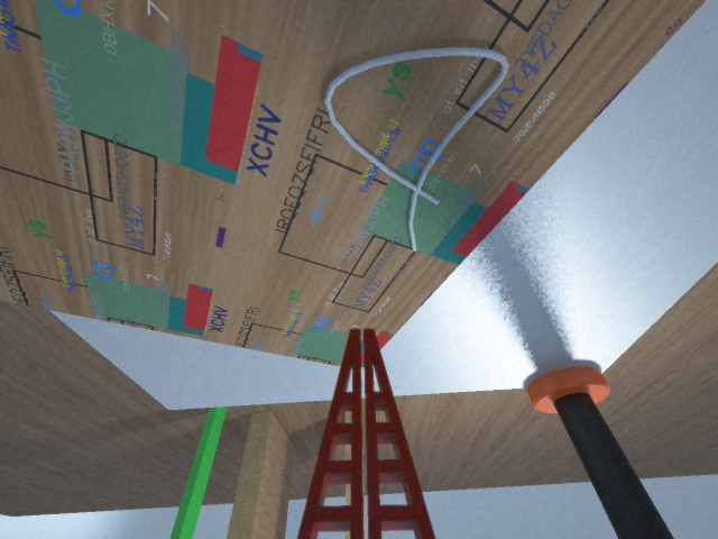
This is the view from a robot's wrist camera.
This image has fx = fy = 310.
<question>Judge whether point column 617, row 11 lies more than 6 cm away from the camera.</question>
<answer>yes</answer>
<question>I need the actual distance from point column 466, row 436 to point column 693, row 294, not the on-screen one.</question>
<answer>171.0 cm</answer>
<question>what depth is point column 255, row 432 at</question>
<answer>180.1 cm</answer>
<question>For my depth test, please say which of point column 84, row 137 and point column 172, row 325 is the farther object.</question>
<answer>point column 172, row 325</answer>
<question>Measure point column 172, row 325 to point column 535, row 181, straight line.</question>
<answer>31.2 cm</answer>
<question>what's the real distance point column 84, row 137 to point column 617, row 11</question>
<answer>26.6 cm</answer>
